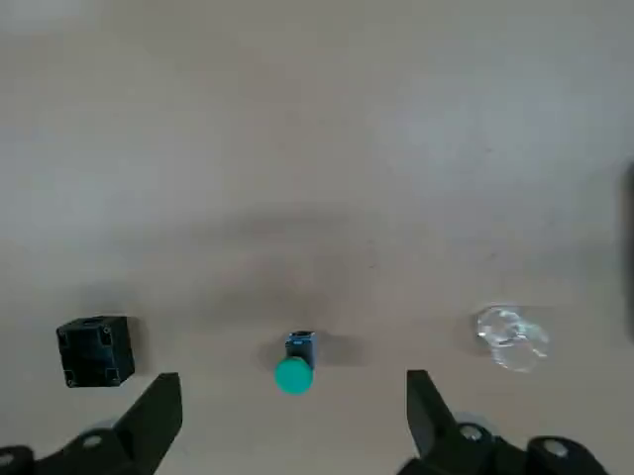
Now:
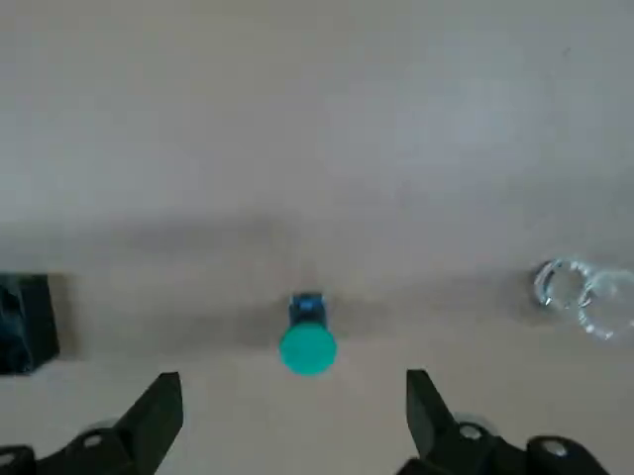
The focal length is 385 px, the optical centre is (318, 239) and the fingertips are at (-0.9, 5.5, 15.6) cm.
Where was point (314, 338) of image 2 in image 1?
[297, 370]
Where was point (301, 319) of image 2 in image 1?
[292, 354]
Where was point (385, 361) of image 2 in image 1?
[360, 387]
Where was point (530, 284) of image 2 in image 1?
[474, 324]
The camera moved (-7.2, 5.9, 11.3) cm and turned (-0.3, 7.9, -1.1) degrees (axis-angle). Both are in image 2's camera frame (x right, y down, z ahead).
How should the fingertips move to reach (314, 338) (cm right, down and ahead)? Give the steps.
Match in image 1: (297, 370)
Lens distortion: small
With the camera's turn undone = (297, 370) rotated by (0.3, -7.9, 1.1) degrees = (241, 369)
Shift in x = 241 - 314 = -73 px
Pixels from centre = 241 - 318 = -77 px
Depth = (focal length * move right - pixels from centre * move ahead) / shift = (385 * (-7.2) - (-77) * 11.3) / (-73) = (-2772 - (-870.1)) / (-73) = -1901.9 / (-73) = 26.1 cm
Right of the camera = (x - centre x) * depth / focal length = (314 - 318) * 26.1 / 385 = -0.3 cm
Down from the camera = (y - centre y) * depth / focal length = (338 - 239) * 26.1 / 385 = 6.7 cm
Offset = (right, down, depth) - fingertips = (-0.3, 6.7, 26.1) - (-0.9, 5.5, 15.6) = (0.6, 1.2, 10.5) cm
Between the fingers? no
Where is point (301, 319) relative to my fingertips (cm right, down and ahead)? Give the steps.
Match in image 1: (292, 354)
Lens distortion: small
With the camera's turn undone = (292, 354) rotated by (0.3, -7.9, 1.1) degrees = (236, 353)
Shift in x = 236 - 301 = -65 px
Pixels from centre = 236 - 318 = -82 px
Depth = (focal length * move right - pixels from centre * move ahead) / shift = (385 * (-7.2) - (-82) * 11.3) / (-65) = (-2772 - (-926.6)) / (-65) = -1845.4 / (-65) = 28.4 cm
Right of the camera = (x - centre x) * depth / focal length = (301 - 318) * 28.4 / 385 = -1.3 cm
Down from the camera = (y - centre y) * depth / focal length = (319 - 239) * 28.4 / 385 = 5.9 cm
Offset = (right, down, depth) - fingertips = (-1.3, 5.9, 28.4) - (-0.9, 5.5, 15.6) = (-0.4, 0.4, 12.8) cm
Between the fingers? no
